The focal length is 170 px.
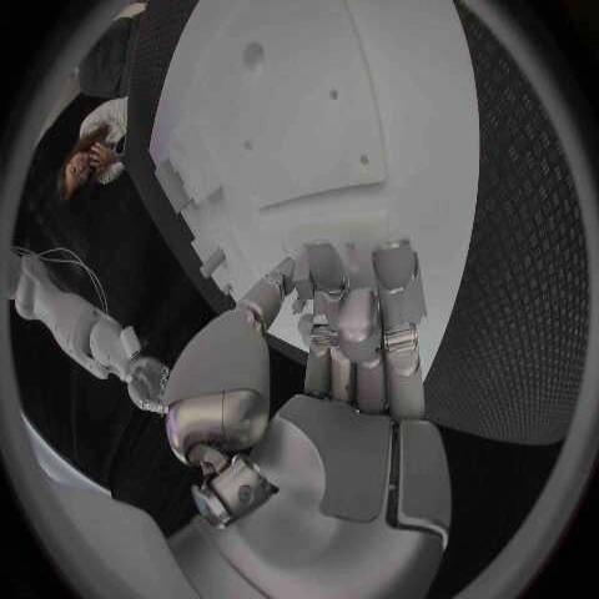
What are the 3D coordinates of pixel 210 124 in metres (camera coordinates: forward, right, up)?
(0.106, -0.079, 0.124)

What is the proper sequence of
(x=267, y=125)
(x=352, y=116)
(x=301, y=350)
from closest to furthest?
1. (x=352, y=116)
2. (x=267, y=125)
3. (x=301, y=350)

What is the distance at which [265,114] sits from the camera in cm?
8.1

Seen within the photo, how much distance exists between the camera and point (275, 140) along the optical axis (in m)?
0.090

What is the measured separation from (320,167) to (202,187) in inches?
4.67

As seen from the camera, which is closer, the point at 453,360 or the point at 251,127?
the point at 251,127

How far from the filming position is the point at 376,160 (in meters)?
0.071

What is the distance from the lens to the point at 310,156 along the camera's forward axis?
8.7 cm

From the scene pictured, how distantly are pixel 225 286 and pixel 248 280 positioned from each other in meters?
0.071

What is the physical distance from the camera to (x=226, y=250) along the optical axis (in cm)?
20.4

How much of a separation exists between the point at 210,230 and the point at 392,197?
0.737ft

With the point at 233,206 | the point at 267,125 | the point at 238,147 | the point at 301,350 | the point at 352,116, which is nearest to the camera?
the point at 352,116

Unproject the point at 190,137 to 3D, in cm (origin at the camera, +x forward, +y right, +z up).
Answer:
(11.3, -10.5, 12.4)

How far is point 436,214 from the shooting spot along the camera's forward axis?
7.5 cm

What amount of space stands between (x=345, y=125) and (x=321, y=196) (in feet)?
0.143

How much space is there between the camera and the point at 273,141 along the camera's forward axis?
0.298 feet

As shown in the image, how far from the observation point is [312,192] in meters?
0.101

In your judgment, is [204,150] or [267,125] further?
[204,150]

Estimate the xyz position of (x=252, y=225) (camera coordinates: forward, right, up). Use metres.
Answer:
(0.162, -0.049, 0.061)

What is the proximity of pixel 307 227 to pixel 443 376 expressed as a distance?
19.3 centimetres

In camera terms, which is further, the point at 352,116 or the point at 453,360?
the point at 453,360

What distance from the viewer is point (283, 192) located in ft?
0.369
